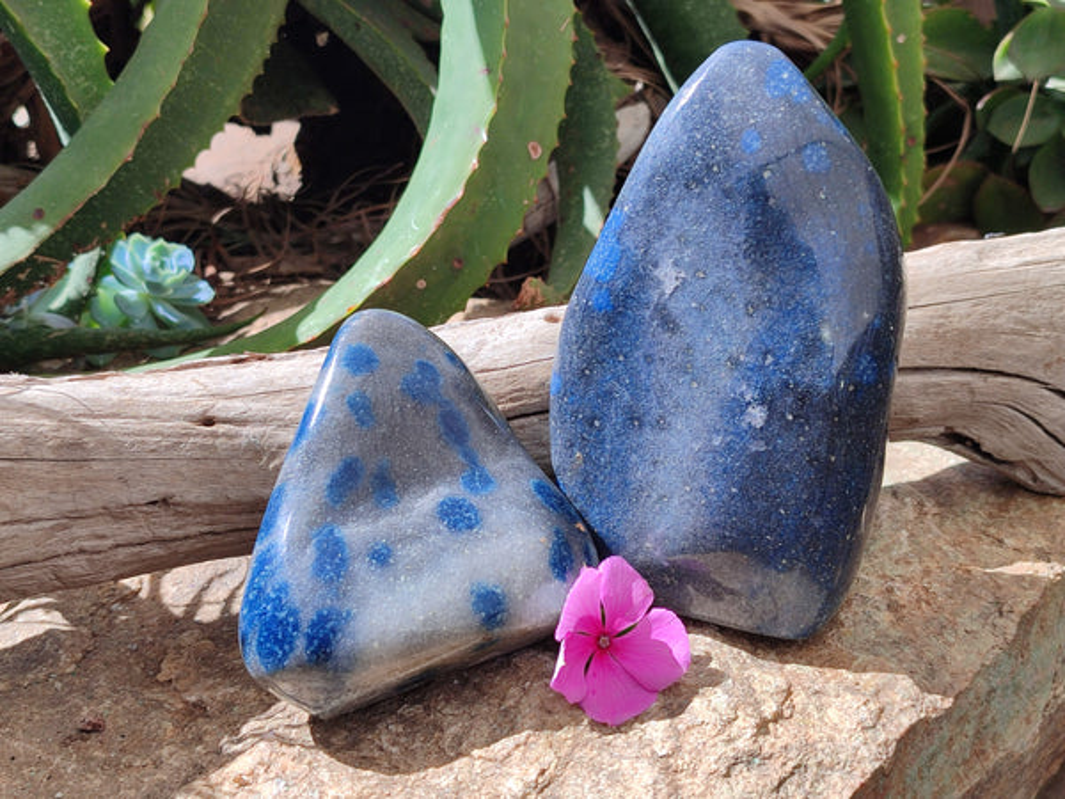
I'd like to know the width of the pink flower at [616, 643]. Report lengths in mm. 32 millimeters.
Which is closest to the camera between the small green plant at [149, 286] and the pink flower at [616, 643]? The pink flower.
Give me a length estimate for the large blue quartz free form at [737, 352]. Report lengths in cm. 15 centimeters.
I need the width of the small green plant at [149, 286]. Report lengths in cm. 5 centimeters.
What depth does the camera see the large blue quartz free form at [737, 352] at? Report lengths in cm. 47 centimeters.
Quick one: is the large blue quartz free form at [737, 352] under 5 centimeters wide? No.
